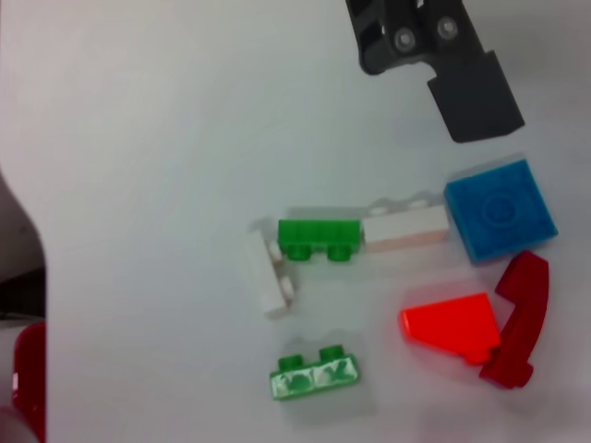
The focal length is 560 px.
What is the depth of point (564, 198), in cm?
22.2
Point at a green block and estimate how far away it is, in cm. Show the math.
Location: (296, 380)
Edges: (270, 382), (355, 362)
Span in pixels = sqrt((355 - 270)**2 + (382 - 362)**2) = 87 px
Physical span ~ 3.1 cm
Depth = focal length * physical span / span in pixels = 560 * 3.1 / 87 = 20.0 cm
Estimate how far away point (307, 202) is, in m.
0.23
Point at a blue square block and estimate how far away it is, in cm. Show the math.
Location: (500, 211)
Edges: (458, 228), (539, 194)
Span in pixels = sqrt((539 - 458)**2 + (228 - 194)**2) = 88 px
Physical span ~ 3.4 cm
Depth = focal length * physical span / span in pixels = 560 * 3.4 / 88 = 21.6 cm
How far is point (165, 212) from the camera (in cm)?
23.4
